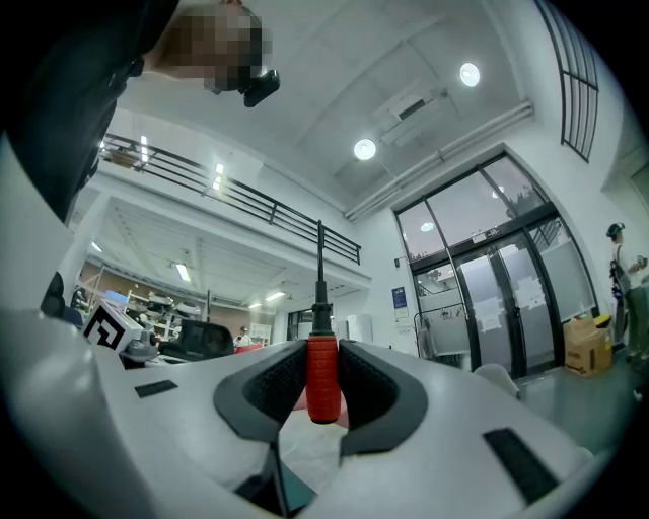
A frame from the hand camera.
1. red handle visible?
Yes.
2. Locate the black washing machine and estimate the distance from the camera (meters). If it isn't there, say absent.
absent
3. What's the straight distance from the surface at (209, 250) over to the surface at (450, 228)? Answer in meters.
5.22
